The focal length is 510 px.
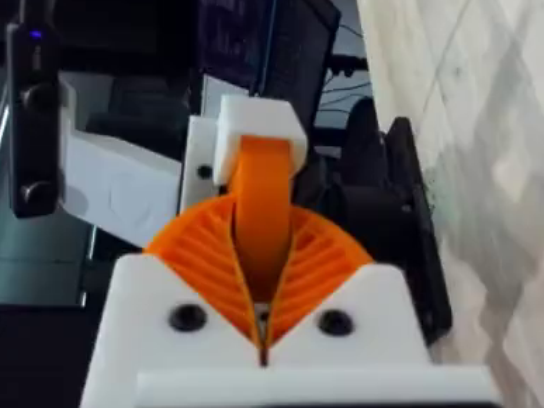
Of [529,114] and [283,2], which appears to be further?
[283,2]

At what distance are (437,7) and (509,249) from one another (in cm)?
22.3

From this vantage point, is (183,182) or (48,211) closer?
(183,182)

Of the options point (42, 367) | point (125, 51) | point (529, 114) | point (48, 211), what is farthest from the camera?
point (125, 51)

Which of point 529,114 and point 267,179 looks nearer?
point 267,179

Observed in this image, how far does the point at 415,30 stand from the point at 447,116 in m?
0.117

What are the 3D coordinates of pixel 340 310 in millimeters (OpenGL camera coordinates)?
(19, -29, -144)

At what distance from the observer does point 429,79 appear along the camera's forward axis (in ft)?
1.444

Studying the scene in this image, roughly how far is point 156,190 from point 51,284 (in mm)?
2946

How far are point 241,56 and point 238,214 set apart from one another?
3.572 feet

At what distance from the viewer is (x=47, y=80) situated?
11.85 inches

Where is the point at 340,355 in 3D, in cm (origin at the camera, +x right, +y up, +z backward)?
(1.7, -3.7, -13.0)

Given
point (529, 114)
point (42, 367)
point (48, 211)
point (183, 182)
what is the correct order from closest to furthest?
point (183, 182), point (529, 114), point (48, 211), point (42, 367)

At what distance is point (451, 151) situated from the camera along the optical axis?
394mm

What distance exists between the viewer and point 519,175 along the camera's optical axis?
0.311 m

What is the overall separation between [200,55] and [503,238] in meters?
1.054

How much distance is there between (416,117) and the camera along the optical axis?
46.3cm

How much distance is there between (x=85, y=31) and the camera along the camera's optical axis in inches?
114.58

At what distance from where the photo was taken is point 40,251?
2992 millimetres

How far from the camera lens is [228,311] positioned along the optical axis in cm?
14.9

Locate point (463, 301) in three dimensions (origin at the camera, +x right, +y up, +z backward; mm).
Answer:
(132, -68, -368)

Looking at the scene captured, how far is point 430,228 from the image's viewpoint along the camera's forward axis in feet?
1.369

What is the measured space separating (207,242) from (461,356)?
10.44 inches
